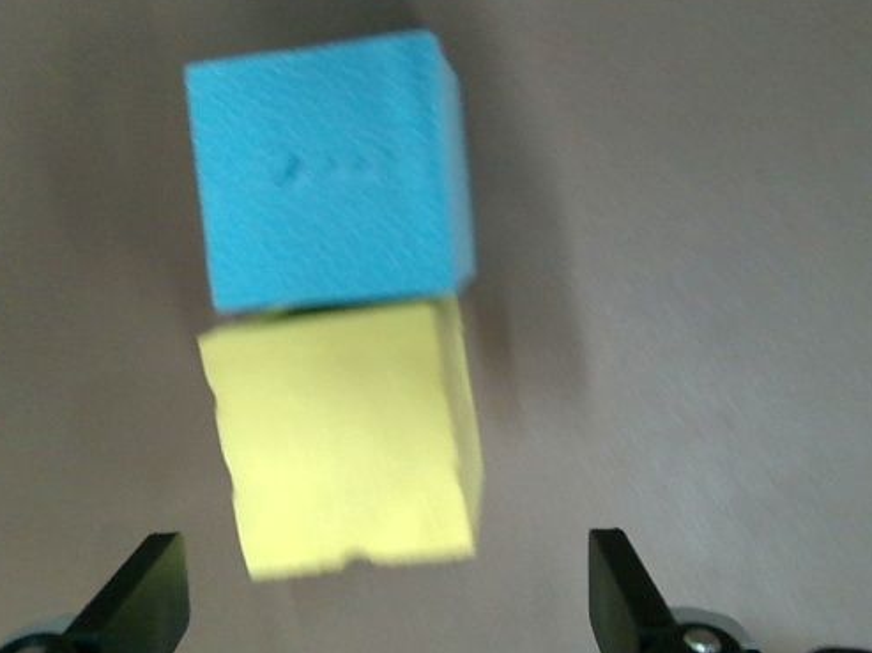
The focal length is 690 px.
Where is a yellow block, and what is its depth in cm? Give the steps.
Position in the image: (347, 437)
Opposite edges: (330, 310), (358, 559)
Size in pixels = √((358 − 330)² + (559 − 310)²) = 251 px
Actual size ≈ 6.2 cm
Distance = focal length × actual size ÷ size in pixels = 690 × 6.2 ÷ 251 = 17.0 cm
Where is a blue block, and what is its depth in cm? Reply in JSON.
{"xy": [328, 174], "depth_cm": 15.3}
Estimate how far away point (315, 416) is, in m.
0.164
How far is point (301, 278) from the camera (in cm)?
15.6
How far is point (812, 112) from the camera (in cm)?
19.8
